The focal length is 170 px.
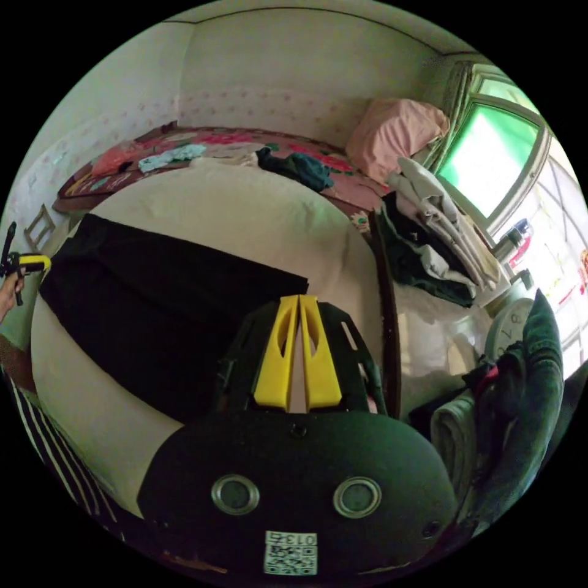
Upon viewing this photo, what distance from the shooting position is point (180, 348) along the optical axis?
0.708 ft

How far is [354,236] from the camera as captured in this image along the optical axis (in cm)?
43.7

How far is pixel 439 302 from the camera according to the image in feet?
1.045

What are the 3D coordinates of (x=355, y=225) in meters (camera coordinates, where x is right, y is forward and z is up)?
(0.227, 0.585, 0.270)

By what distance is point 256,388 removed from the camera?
0.062 meters

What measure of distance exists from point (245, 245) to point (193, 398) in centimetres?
29.6

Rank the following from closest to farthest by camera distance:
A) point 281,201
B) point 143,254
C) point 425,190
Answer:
point 425,190
point 143,254
point 281,201

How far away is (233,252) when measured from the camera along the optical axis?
1.073 feet

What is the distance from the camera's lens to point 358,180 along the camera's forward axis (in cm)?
92.5

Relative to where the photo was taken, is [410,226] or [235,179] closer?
[410,226]

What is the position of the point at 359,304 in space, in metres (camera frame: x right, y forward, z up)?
(0.128, 0.326, -0.013)

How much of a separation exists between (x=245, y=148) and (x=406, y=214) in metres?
1.247

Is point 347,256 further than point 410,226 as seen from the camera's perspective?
Yes

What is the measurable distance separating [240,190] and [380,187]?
1.045 meters

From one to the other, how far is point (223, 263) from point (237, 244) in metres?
0.063

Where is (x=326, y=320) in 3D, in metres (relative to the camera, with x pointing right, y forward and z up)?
(0.018, 0.095, -0.012)

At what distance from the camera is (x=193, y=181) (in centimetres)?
44.8

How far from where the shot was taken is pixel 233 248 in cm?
33.1

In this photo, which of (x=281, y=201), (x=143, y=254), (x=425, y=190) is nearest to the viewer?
(x=425, y=190)

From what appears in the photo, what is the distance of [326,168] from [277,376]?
96.7 cm

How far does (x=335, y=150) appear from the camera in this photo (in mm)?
1425

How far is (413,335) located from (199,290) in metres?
0.381

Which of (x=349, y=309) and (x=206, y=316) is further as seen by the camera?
(x=349, y=309)
